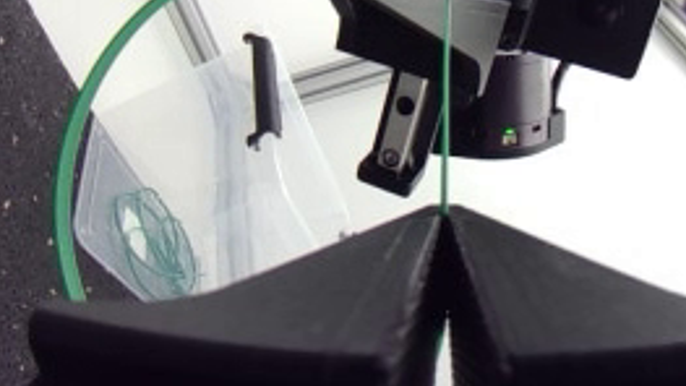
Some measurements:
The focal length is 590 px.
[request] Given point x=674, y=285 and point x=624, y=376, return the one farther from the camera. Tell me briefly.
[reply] Point x=674, y=285.
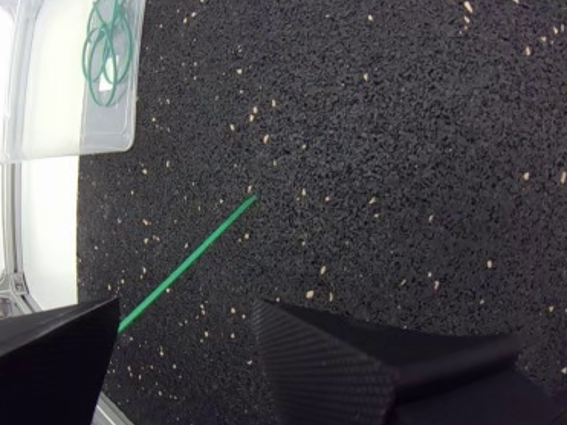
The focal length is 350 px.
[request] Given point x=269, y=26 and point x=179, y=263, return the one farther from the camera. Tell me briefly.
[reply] Point x=179, y=263.
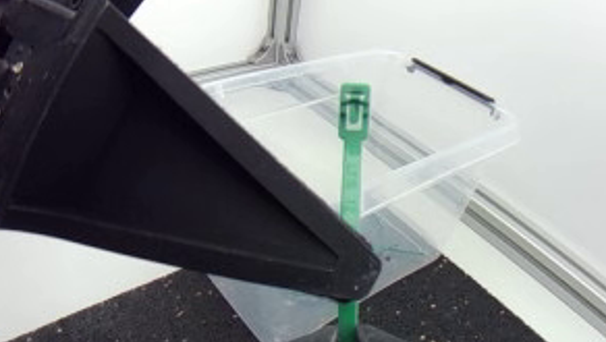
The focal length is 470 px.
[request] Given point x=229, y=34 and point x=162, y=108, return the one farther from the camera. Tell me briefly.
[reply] Point x=229, y=34.
